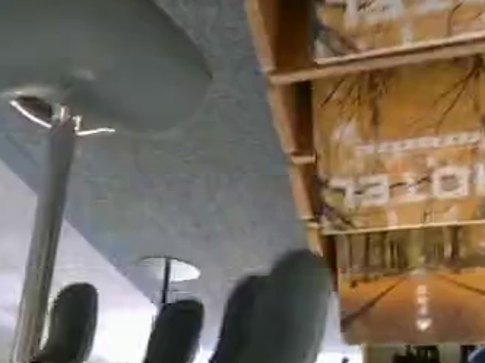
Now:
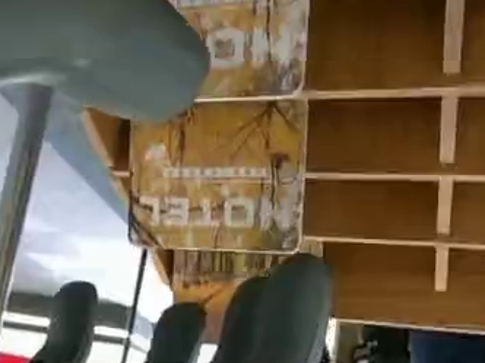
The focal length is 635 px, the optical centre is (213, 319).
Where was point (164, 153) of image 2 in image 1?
[355, 131]
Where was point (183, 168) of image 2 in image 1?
[378, 144]
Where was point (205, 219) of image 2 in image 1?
[409, 194]
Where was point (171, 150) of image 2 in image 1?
[363, 127]
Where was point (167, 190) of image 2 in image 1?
[361, 169]
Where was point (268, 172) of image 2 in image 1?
[480, 136]
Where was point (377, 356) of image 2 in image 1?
out of view
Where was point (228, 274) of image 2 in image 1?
[402, 268]
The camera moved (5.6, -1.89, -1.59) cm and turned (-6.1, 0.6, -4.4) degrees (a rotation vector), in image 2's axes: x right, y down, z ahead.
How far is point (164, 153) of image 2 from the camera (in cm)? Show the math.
Match in image 1: (355, 131)
Lens distortion: small
Corrected for the turn = (355, 131) rotated by (6.1, -0.6, 4.4) degrees = (370, 67)
Shift in x = 370 - 164 = 206 px
Pixels from centre = 370 - 213 = 157 px
Depth = (focal length * move right - pixels from centre * move ahead) / shift = (635 * 5.6 - 157 * (-1.59)) / 206 = (3556 - (-249.63)) / 206 = 3805.63 / 206 = 18.5 cm
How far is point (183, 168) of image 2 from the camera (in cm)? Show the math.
Match in image 1: (378, 144)
Lens distortion: small
Corrected for the turn = (378, 144) rotated by (6.1, -0.6, 4.4) degrees = (393, 83)
Shift in x = 393 - 183 = 210 px
Pixels from centre = 393 - 213 = 180 px
Depth = (focal length * move right - pixels from centre * move ahead) / shift = (635 * 5.6 - 180 * (-1.59)) / 210 = (3556 - (-286.2)) / 210 = 3842.2 / 210 = 18.3 cm
